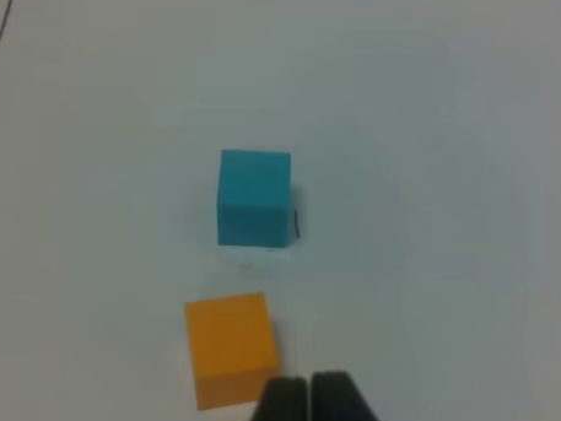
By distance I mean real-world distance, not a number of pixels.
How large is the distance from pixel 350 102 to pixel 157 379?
0.784ft

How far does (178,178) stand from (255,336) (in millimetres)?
144

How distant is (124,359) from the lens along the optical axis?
39.5cm

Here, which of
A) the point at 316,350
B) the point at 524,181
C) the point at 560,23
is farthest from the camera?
the point at 560,23

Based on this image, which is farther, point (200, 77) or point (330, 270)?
point (200, 77)

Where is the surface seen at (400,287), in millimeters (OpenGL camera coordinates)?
(70, -45, -432)

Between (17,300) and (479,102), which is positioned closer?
(17,300)

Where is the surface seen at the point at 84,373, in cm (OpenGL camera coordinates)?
(-10.2, -8.5, -38.9)

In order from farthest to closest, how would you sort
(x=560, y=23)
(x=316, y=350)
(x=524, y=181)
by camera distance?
(x=560, y=23), (x=524, y=181), (x=316, y=350)

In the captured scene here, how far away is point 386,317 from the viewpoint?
419 millimetres

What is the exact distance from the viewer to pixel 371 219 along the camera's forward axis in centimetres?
46.2

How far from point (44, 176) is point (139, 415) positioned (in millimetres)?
171

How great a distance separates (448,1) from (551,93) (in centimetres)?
11.6

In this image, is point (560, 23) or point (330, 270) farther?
point (560, 23)

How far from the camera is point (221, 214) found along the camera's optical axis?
0.418 meters

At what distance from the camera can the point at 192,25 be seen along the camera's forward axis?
0.560 m

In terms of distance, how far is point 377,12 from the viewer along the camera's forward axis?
0.583m

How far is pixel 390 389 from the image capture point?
393 mm

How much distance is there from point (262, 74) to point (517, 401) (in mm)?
278

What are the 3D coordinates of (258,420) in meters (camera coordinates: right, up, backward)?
(-0.003, -0.028, -0.099)

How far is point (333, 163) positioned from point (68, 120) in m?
0.177

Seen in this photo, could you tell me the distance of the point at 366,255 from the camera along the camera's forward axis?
44.4 cm

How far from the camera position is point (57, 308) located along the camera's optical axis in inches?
16.18
